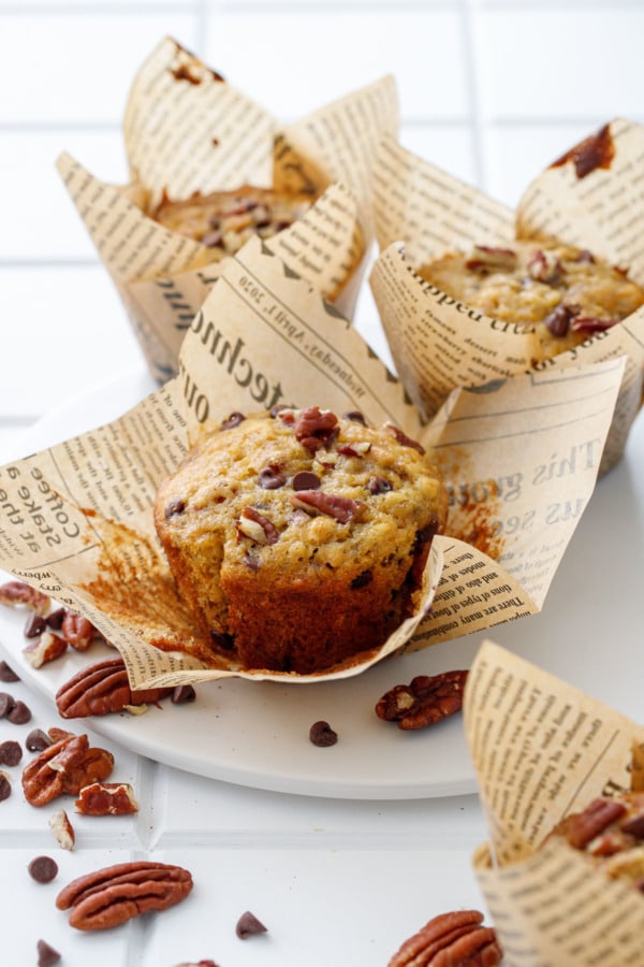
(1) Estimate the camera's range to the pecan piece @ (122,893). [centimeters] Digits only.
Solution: 46.8
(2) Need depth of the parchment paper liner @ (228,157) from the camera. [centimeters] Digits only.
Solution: 69.0
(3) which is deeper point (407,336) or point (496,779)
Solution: point (407,336)
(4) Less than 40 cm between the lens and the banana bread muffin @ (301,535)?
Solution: no
